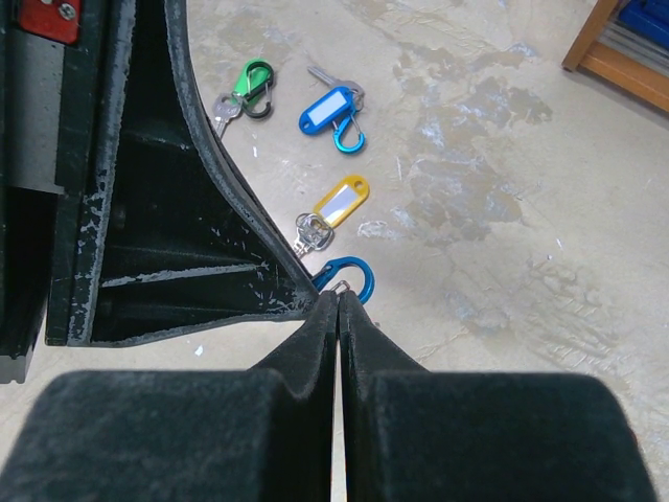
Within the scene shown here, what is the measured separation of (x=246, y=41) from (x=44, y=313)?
0.321 meters

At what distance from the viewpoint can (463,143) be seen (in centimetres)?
30.7

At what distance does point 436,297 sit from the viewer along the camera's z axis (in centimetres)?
28.1

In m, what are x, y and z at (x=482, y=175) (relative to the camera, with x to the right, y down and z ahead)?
(0.103, -0.059, 0.299)

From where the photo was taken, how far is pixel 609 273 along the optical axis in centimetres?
27.3

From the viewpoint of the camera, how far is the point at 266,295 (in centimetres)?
14.4

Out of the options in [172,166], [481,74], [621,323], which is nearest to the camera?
[172,166]

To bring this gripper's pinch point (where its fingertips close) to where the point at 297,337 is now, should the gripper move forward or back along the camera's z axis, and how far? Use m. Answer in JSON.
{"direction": "back", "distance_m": 0.051}

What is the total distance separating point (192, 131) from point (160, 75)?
1.2 cm

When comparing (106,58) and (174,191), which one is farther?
(174,191)

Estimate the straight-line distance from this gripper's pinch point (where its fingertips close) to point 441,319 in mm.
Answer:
148

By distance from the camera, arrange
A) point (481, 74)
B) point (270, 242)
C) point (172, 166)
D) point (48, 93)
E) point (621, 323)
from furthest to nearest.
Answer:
point (481, 74)
point (621, 323)
point (270, 242)
point (172, 166)
point (48, 93)

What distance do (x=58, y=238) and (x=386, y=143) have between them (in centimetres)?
25.9

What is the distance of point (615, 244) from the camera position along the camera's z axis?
0.909ft

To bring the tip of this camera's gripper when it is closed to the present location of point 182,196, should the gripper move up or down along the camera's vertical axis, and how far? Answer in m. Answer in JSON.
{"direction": "up", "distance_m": 0.032}

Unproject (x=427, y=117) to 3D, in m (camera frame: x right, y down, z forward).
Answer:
(0.066, -0.107, 0.316)

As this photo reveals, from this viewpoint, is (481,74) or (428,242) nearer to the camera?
(428,242)

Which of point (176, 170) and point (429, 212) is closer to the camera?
point (176, 170)

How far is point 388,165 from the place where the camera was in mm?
310

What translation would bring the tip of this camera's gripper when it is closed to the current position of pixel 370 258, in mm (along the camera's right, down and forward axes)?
(22, -14, 144)

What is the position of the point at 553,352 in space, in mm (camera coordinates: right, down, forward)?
(138, 63, 264)

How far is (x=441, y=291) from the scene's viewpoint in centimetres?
28.2

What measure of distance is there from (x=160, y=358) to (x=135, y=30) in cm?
26.0

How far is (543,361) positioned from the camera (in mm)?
264

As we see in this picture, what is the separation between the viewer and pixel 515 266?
281mm
